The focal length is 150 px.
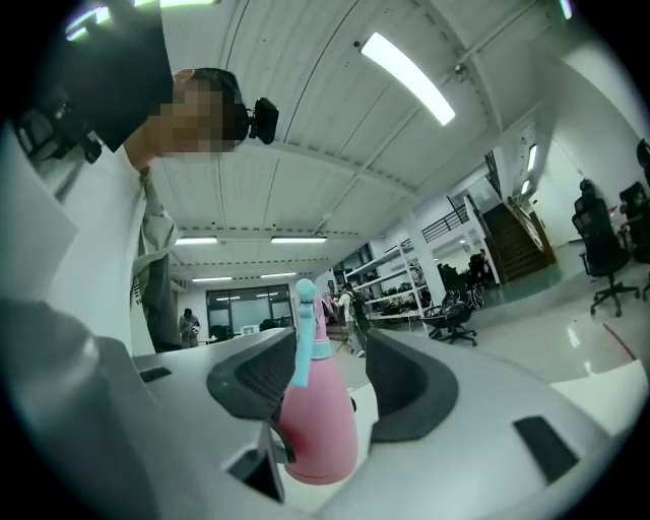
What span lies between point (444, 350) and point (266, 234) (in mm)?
3556

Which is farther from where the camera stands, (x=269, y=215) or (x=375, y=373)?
(x=269, y=215)

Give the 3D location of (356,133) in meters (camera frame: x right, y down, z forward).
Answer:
(0.376, -1.589, 1.655)

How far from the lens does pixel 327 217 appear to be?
10.878 ft

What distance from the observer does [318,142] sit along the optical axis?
169.8 cm

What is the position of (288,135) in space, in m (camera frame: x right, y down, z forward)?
(-0.463, -1.438, 1.519)

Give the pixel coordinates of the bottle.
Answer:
[316,432]

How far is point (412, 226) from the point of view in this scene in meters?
3.23

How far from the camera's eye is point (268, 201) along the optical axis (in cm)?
250.0

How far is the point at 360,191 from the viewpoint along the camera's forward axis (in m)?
2.75

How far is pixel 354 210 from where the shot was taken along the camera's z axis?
3322 mm

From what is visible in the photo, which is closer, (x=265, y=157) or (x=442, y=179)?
(x=265, y=157)

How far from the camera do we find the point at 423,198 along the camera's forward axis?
9.598ft

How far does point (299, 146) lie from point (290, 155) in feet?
0.66

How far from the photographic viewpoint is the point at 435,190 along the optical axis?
272.5 cm

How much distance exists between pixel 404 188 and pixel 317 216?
192.6 centimetres

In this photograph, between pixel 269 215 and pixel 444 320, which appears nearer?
pixel 444 320

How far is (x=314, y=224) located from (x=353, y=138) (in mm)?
2129
